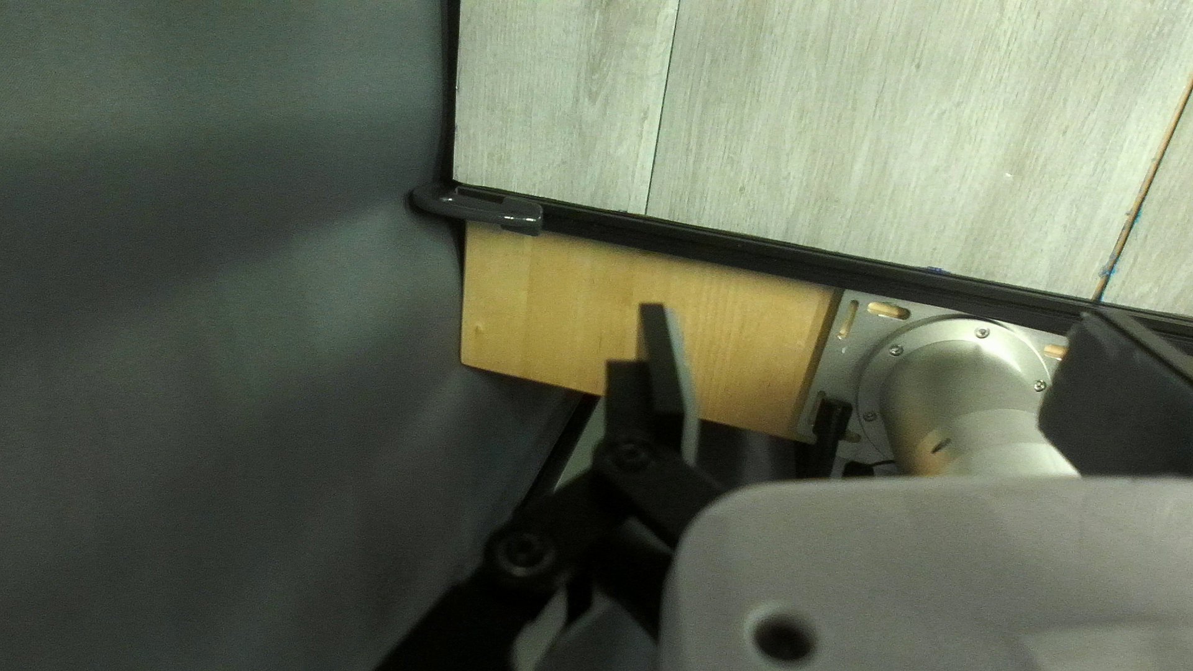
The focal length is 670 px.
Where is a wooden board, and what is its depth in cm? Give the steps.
Pixel: (557, 287)
Endpoints: (465, 287), (814, 364)
Apparent size = sqrt((814 - 465)^2 + (364 - 287)^2) = 357 px
Physical size ≈ 28.9 cm
Distance from the camera = focal length * physical size / apparent size = 670 * 28.9 / 357 = 54.2 cm
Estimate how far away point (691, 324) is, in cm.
52.5
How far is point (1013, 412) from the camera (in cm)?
35.3
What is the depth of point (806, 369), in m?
0.51
